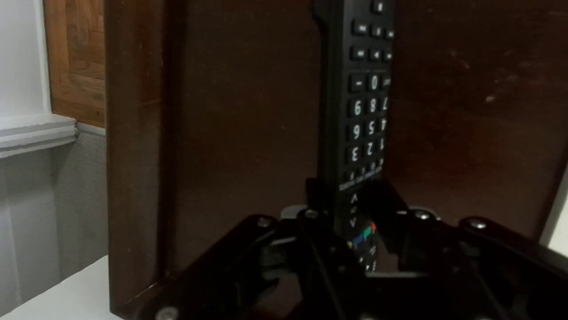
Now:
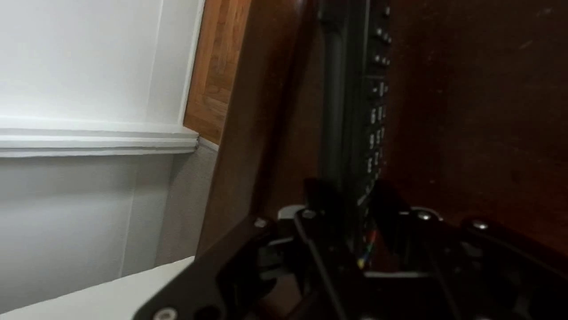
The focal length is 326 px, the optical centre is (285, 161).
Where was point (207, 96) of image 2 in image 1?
[74, 73]
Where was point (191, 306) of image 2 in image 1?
on the gripper
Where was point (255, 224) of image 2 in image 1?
on the gripper
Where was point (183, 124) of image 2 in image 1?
[52, 111]
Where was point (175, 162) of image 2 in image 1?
[54, 157]
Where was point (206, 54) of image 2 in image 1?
[59, 24]
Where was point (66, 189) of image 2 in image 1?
out of view
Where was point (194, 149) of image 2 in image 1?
[75, 138]
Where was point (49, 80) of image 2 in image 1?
out of view
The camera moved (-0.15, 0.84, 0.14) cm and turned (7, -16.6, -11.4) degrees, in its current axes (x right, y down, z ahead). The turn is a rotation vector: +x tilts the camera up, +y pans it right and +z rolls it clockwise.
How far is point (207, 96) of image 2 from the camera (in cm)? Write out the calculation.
In image 1: (74, 73)
Lens distortion: small
Corrected for the turn = (74, 73) rotated by (-7, 16.6, 11.4) degrees = (207, 97)
Shift in y = 97 - 96 = 1 px, too small to triangulate
Estimated depth: about 146.5 cm
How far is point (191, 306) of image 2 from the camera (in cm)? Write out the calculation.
In image 1: it moves with the camera, so can't triangulate
Estimated depth: about 8.2 cm
